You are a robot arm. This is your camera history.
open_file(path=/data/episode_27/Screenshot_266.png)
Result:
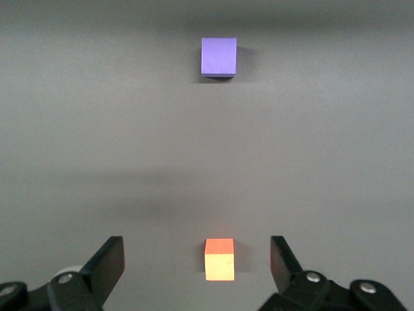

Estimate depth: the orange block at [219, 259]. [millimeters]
Roughly 518 millimeters.
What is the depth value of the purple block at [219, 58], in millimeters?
About 440 millimeters.
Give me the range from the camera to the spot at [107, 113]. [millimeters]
It's 527 millimeters away.
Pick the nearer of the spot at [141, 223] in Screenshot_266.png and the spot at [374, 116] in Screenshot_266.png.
The spot at [374, 116] in Screenshot_266.png is closest.
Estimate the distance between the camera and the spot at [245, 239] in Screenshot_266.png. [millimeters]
Estimated at 568 millimeters.
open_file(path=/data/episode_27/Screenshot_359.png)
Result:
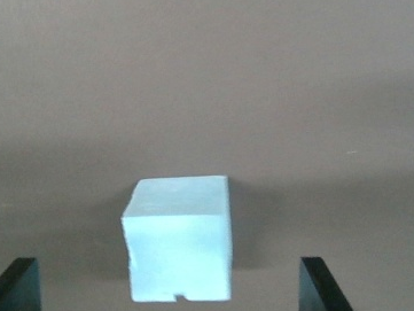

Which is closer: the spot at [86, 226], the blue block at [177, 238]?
The blue block at [177, 238] is in front.
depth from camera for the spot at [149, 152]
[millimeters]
312 millimeters from the camera.
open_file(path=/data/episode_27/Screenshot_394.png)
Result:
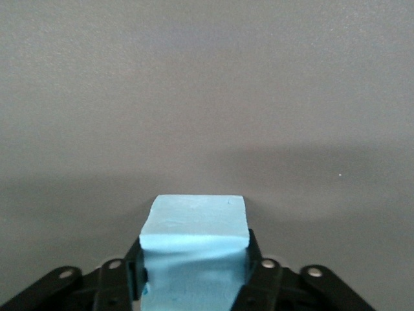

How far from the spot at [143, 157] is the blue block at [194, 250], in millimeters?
Roughly 77 millimeters in a straight line.
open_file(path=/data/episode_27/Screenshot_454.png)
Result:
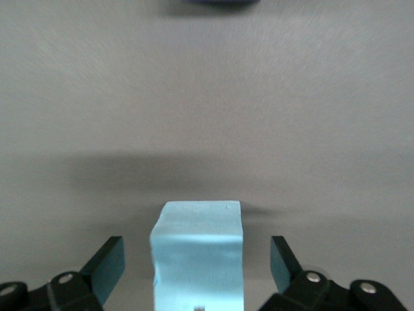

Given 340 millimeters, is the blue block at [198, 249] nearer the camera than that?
yes
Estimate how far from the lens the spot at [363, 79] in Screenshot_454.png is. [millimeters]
Somewhere near 195 millimeters.
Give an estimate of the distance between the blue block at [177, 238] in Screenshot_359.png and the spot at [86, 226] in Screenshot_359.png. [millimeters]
That's roughly 97 millimeters.
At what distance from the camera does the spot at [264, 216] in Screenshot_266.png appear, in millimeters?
Close to 554 millimeters.
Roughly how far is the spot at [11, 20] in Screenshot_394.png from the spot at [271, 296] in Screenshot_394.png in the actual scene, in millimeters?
About 211 millimeters, straight-line.
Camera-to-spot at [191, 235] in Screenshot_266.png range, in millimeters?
About 574 millimeters from the camera.
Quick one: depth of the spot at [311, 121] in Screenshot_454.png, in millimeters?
Roughly 202 millimeters from the viewpoint.
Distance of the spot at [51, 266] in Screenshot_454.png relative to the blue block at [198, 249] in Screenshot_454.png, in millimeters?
Estimated: 170 millimeters.
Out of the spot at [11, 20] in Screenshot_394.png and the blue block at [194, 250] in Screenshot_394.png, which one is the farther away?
It's the spot at [11, 20] in Screenshot_394.png.
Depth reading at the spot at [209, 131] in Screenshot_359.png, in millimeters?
It's 306 millimeters away.
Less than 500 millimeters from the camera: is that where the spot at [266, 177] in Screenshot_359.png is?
yes
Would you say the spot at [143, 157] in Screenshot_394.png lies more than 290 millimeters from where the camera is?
no
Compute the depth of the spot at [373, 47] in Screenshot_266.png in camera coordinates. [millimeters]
I'd estimate 474 millimeters.
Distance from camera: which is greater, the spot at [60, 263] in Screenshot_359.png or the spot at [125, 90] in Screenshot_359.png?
The more distant is the spot at [60, 263] in Screenshot_359.png.
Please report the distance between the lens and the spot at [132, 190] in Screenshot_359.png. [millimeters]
322 millimeters, roughly.
